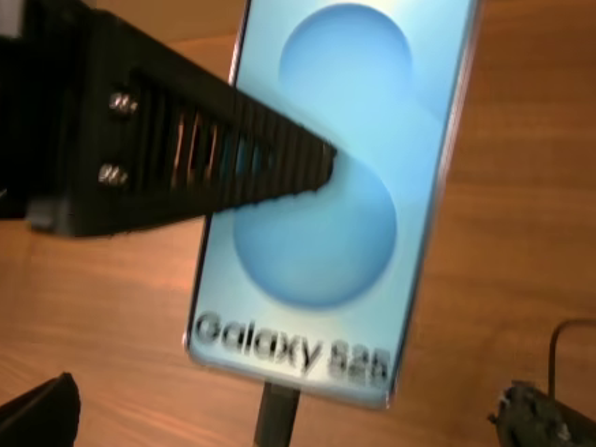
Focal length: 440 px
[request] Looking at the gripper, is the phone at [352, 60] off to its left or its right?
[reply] Easy: right.
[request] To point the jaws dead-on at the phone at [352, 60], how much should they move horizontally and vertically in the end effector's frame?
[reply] It's 19 millimeters right and 65 millimeters up.
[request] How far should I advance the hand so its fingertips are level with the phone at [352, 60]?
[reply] I'd say 74 millimeters.
